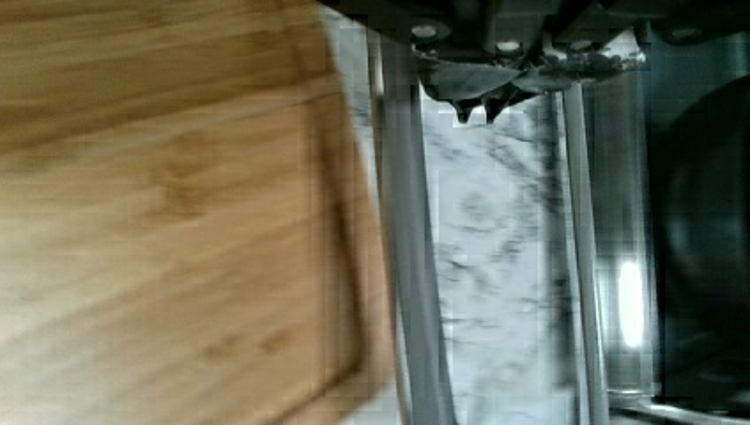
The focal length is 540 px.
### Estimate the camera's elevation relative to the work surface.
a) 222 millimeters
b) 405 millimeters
a

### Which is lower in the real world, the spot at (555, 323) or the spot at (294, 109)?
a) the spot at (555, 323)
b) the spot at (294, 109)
a

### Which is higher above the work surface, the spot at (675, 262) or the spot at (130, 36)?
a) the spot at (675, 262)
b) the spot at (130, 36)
a

